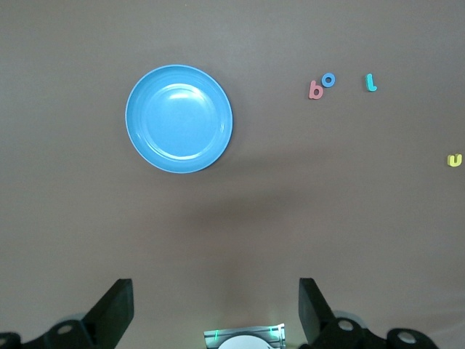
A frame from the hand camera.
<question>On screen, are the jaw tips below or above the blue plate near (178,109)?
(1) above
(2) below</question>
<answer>2</answer>
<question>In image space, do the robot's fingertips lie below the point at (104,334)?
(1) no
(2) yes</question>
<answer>1</answer>
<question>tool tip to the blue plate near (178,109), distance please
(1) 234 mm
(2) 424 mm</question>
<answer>2</answer>
